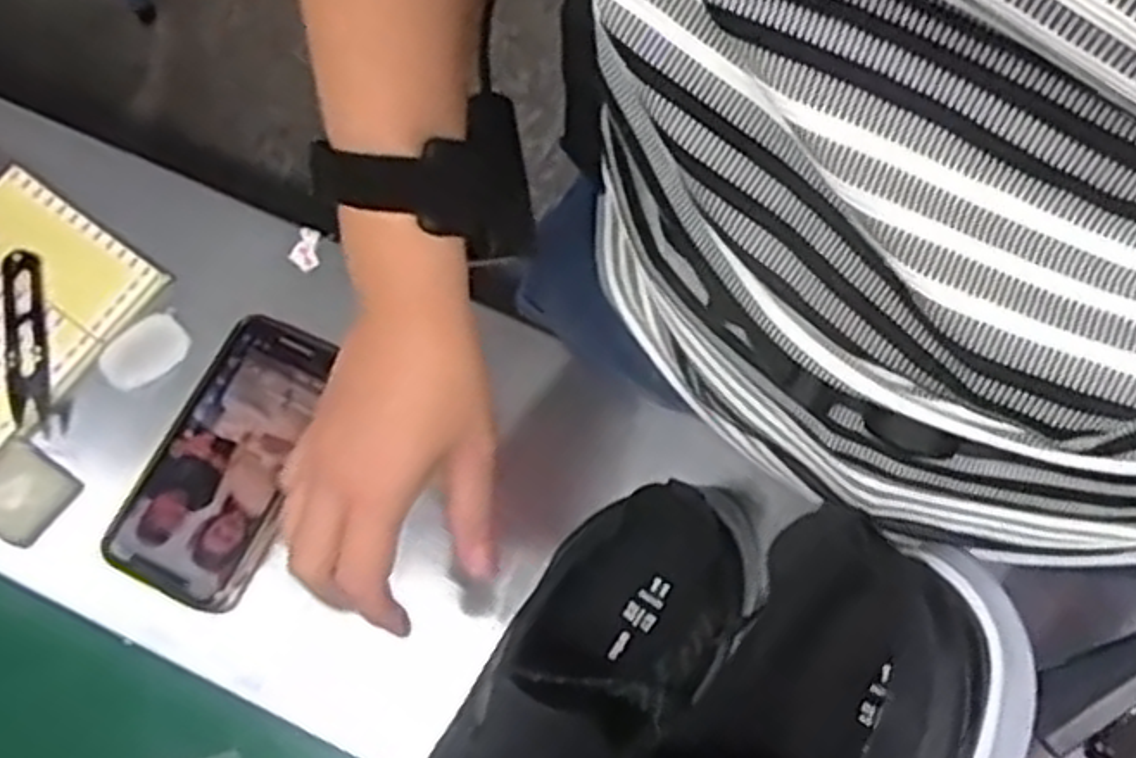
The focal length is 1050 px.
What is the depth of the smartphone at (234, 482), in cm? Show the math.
Opposite edges: (312, 336), (157, 590)
Physical span across the view ~ 15.9 cm
Span in pixels = sqrt((312 - 157)**2 + (590 - 336)**2) = 298 px
Depth = focal length * physical span / span in pixels = 1050 * 15.9 / 298 = 56.0 cm
